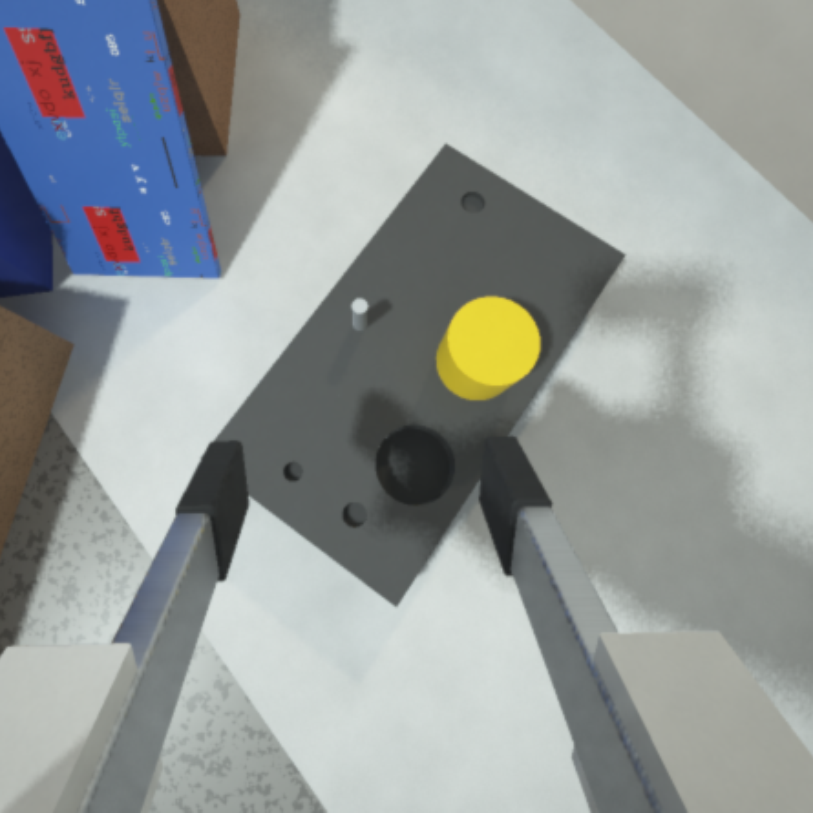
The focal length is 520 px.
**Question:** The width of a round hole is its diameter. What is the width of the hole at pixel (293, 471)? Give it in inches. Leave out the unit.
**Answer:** 0.3

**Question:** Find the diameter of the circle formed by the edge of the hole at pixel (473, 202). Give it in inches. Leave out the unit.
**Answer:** 0.4

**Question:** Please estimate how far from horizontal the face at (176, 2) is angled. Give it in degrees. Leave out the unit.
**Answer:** 89

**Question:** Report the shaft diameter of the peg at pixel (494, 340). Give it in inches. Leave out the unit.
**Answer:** 1.3

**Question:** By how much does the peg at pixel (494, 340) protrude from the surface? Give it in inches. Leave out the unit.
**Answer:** 1.2

